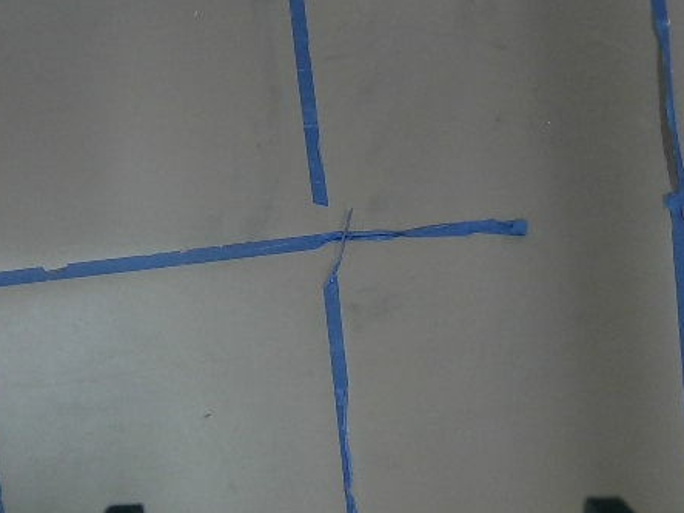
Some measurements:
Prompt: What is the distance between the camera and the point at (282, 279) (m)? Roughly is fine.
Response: ~0.48 m

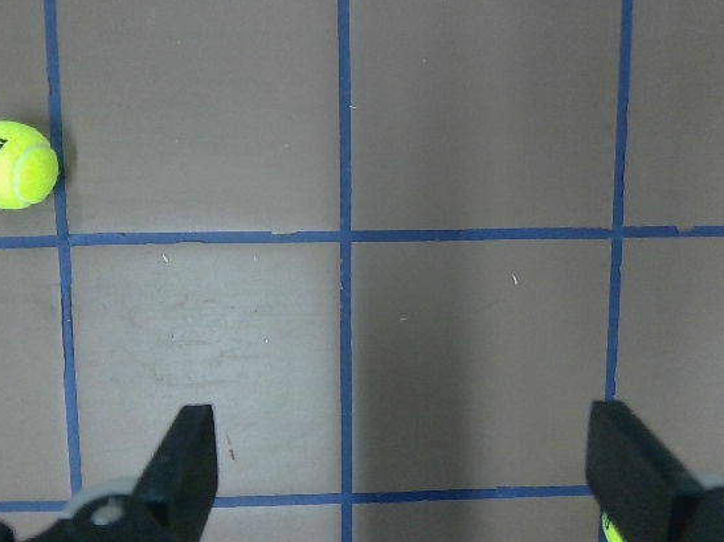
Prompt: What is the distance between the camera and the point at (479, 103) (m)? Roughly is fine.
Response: ~0.52 m

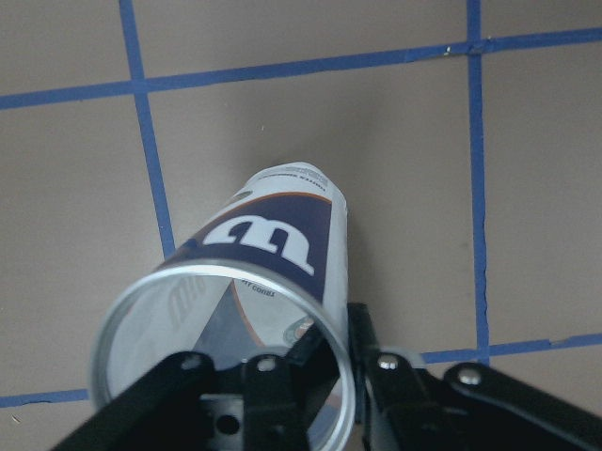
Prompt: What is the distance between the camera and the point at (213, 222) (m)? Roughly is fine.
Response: ~0.18 m

